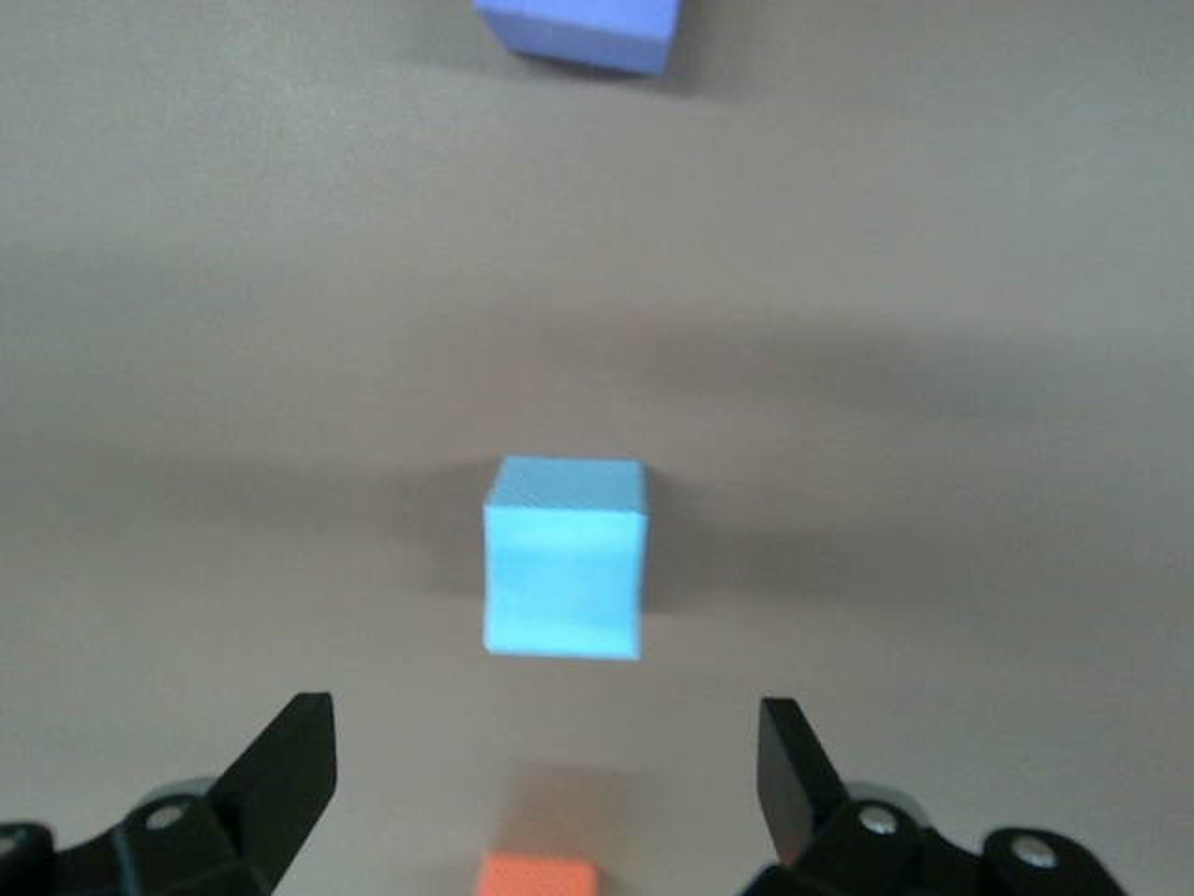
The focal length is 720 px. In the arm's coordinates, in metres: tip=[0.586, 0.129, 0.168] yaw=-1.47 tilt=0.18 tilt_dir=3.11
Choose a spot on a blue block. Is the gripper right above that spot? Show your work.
Blue block: pixel (564, 557)
Where the gripper would land: (576, 529)
Gap right in the picture: about -0.005 m
Gap up in the picture: about -0.011 m
Picture right, in the arm's axes = (cos(yaw), sin(yaw)) = (cos(-1.47), sin(-1.47)) = (0.101, -0.995)
Picture up, in the arm's axes = (-sin(yaw), cos(yaw)) = (0.995, 0.101)
Move = gap right * picture right + gap up * picture up = -0.005 * (0.101, -0.995) + (-0.011) * (0.995, 0.101) = (-0.011, 0.004) m
Target = tip + move = (0.586, 0.129) + (-0.011, 0.004) = (0.575, 0.133) m
Length of the move = sqrt((-0.011)^2 + 0.004^2) = 0.012 m
Lined up (within 0.02 m)? 0.012 < 0.02, so yes
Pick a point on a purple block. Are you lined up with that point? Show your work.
Purple block: pixel (581, 30)
Where the gripper would land: (576, 529)
Gap right in the picture: about 0.004 m
Gap up in the picture: about 0.165 m
Picture right, in the arm's axes = (cos(yaw), sin(yaw)) = (cos(-1.47), sin(-1.47)) = (0.101, -0.995)
Picture up, in the arm's axes = (-sin(yaw), cos(yaw)) = (0.995, 0.101)
Move = gap right * picture right + gap up * picture up = 0.004 * (0.101, -0.995) + 0.165 * (0.995, 0.101) = (0.165, 0.013) m
Target = tip + move = (0.586, 0.129) + (0.165, 0.013) = (0.751, 0.142) m
Length of the move = sqrt(0.165^2 + 0.013^2) = 0.166 m
Lined up (within 0.02 m)? 0.166 >= 0.02, so no
